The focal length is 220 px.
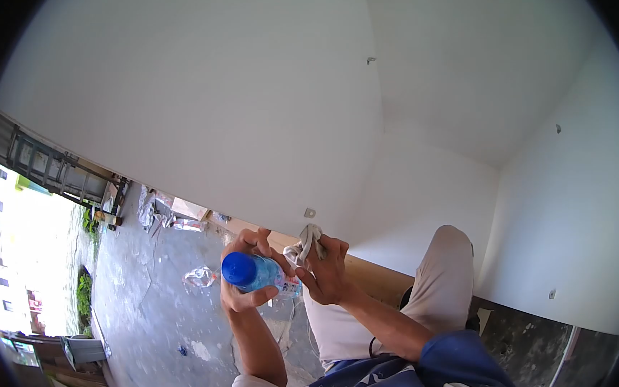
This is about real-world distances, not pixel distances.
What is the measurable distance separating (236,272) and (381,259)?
52.5 cm

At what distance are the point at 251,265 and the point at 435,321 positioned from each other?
38.6cm

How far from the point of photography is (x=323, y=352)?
49.9cm

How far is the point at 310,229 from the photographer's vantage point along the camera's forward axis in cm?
35.9

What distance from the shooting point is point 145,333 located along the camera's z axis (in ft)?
3.239

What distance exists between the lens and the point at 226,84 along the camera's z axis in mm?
1224

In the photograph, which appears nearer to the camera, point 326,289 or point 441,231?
point 326,289

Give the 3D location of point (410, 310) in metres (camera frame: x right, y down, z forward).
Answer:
(0.231, 0.266, 0.420)

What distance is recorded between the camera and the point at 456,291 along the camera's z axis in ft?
1.161

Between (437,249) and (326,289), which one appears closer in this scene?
(326,289)

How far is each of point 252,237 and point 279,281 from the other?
0.092m

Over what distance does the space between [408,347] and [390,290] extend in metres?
0.364

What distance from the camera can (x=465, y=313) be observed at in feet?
1.127

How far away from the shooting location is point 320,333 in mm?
538

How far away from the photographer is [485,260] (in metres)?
0.511

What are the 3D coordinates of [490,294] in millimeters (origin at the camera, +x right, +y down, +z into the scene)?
(474, 256, 389)

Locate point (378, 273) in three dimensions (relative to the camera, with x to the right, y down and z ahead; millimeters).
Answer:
(228, 264, 676)

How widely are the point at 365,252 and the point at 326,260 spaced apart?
13.04 inches

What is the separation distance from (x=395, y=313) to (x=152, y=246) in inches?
56.20

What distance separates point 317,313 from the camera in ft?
1.894
